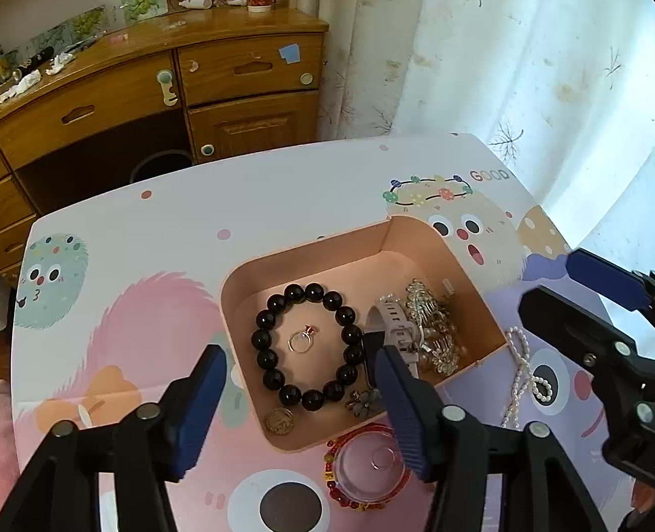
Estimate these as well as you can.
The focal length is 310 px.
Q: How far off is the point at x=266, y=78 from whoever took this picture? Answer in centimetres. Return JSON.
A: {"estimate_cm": 61.8}
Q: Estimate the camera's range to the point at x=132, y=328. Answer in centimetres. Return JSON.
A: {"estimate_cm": 21.2}
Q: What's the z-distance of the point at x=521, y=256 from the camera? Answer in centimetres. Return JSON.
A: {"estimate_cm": 30.9}
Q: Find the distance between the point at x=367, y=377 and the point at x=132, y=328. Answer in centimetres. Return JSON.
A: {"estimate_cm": 18.9}
